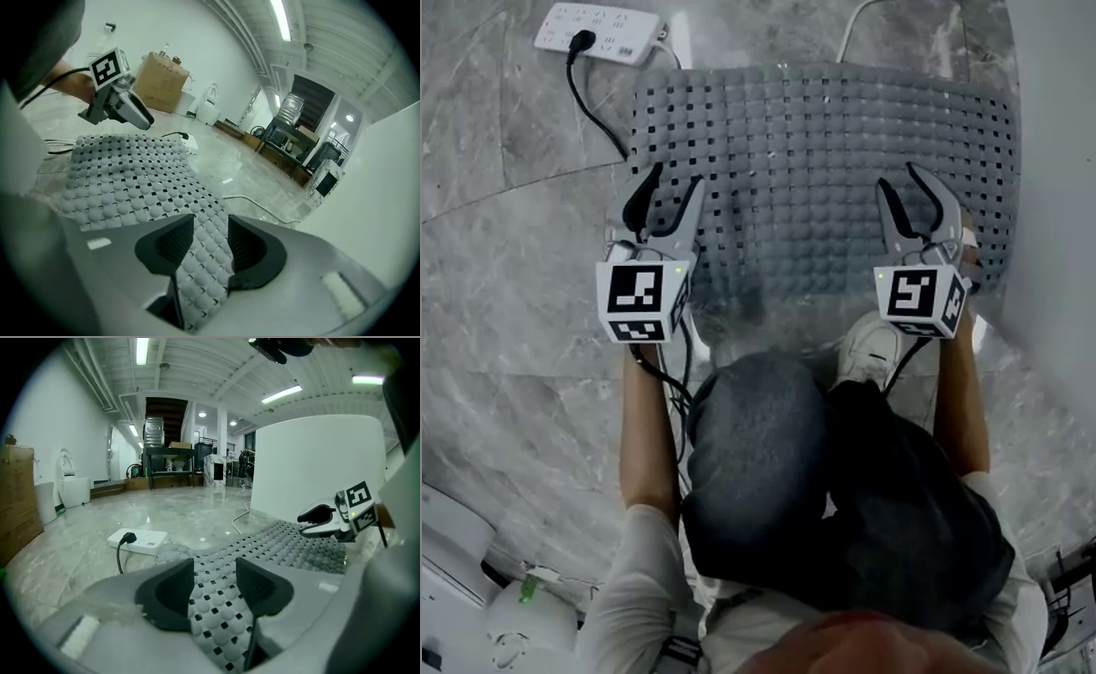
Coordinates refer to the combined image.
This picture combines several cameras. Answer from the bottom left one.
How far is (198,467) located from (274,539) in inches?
107.84

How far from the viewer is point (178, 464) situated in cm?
237.2

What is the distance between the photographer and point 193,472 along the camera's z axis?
6.640 ft

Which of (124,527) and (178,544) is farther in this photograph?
(124,527)

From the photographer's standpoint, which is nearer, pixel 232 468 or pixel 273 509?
pixel 273 509

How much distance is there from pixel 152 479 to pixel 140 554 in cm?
226.5

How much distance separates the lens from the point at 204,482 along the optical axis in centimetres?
256.3

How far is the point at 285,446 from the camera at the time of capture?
1.323 feet

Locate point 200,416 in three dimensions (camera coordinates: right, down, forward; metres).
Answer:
(-0.636, -5.308, 4.510)

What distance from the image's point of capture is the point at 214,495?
1150mm

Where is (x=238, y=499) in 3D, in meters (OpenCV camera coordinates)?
(0.274, -0.093, 1.008)

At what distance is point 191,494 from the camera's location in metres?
1.261

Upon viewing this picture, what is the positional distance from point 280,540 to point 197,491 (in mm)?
1253

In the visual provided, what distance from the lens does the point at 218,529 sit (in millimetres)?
400

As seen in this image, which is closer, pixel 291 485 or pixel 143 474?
pixel 291 485

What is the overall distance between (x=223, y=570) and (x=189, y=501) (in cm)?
72.0

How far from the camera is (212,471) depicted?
2167 mm

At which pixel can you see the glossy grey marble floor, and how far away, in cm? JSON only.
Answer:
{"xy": [191, 512], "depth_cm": 59.3}
